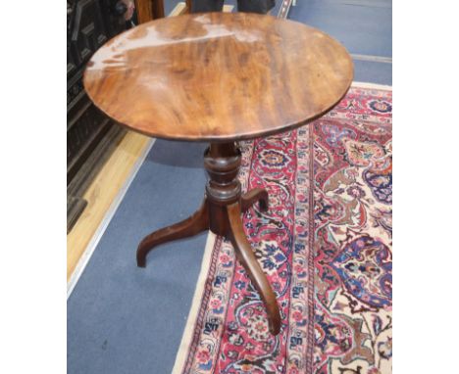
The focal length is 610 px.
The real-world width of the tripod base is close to 0.6 meters.
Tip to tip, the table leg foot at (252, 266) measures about 0.4 meters.
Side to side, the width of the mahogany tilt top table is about 0.6 meters.
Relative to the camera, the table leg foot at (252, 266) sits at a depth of 1.8 meters.
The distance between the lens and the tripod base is 1.8 meters.
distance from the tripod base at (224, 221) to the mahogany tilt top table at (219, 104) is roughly 0.5 meters
